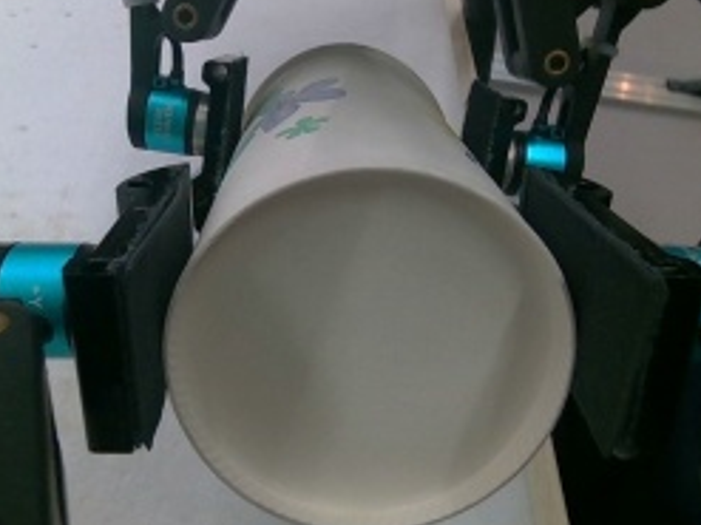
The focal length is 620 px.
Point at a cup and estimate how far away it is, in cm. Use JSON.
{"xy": [370, 344], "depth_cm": 8.0}
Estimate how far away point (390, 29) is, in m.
0.321
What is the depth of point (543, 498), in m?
0.186
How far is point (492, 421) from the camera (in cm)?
8.2
